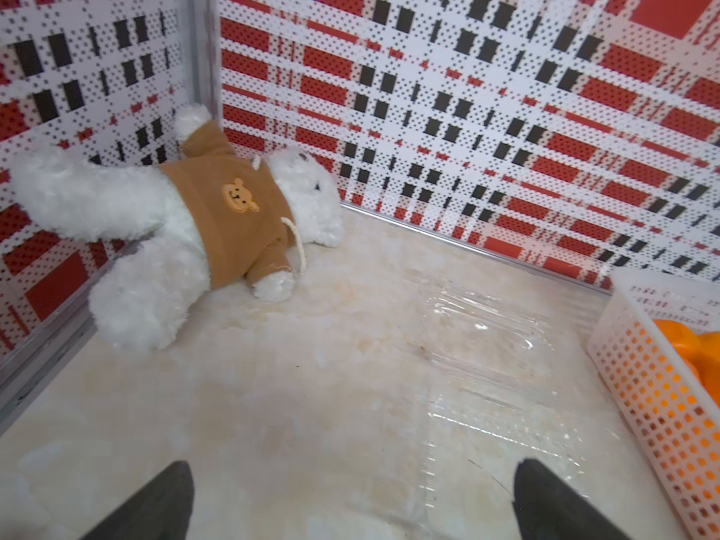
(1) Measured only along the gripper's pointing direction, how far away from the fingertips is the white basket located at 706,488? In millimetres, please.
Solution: 123 mm
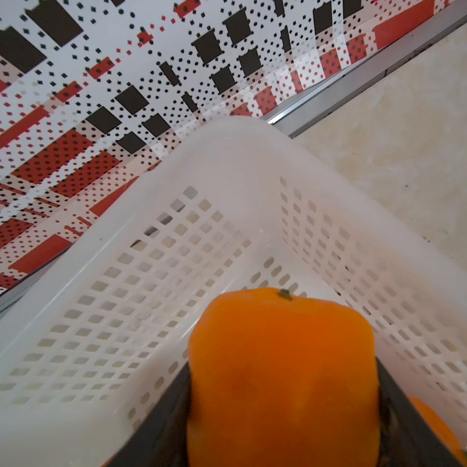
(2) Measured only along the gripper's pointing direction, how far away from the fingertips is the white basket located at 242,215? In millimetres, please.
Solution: 123 mm
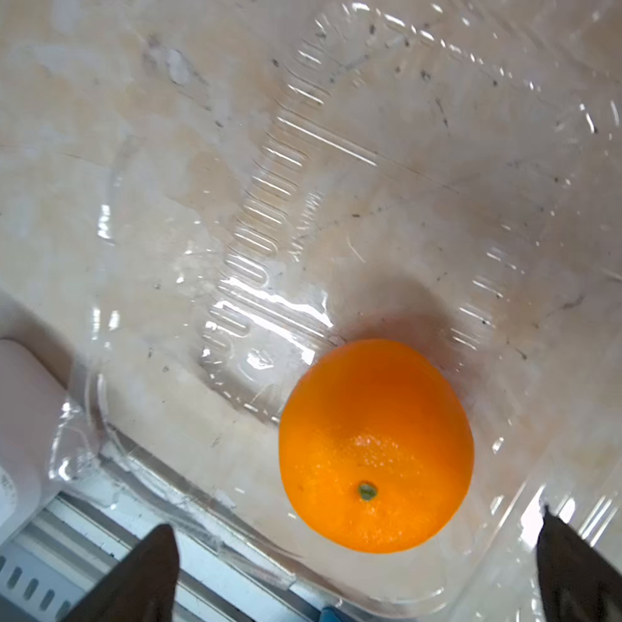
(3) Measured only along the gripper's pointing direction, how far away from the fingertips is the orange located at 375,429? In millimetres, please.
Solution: 52 mm
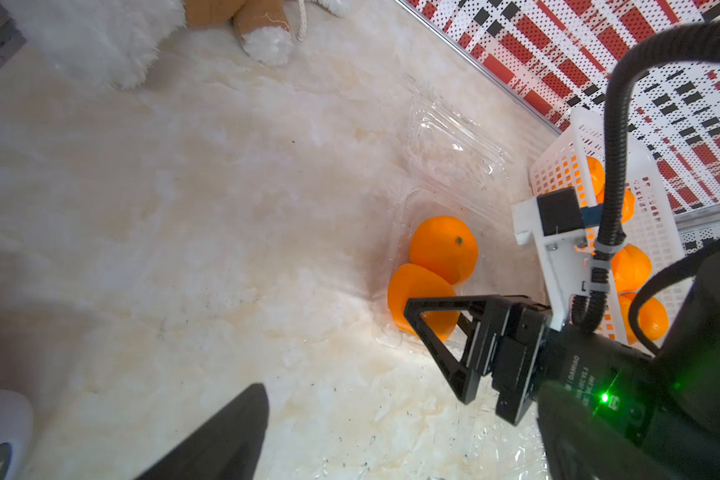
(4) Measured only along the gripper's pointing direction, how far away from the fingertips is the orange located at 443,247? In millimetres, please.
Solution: 186 mm
